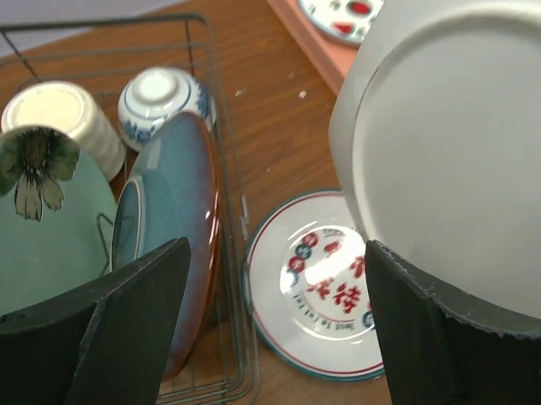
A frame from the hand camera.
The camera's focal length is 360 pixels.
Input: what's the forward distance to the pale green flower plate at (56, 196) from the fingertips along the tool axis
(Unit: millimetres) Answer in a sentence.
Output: The pale green flower plate at (56, 196) lies ahead of the gripper tips, along the gripper axis, by 112 mm.
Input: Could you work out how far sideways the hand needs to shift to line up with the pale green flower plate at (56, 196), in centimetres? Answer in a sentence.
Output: With respect to the gripper tips, the lateral displacement of the pale green flower plate at (56, 196) is 19.1 cm left.
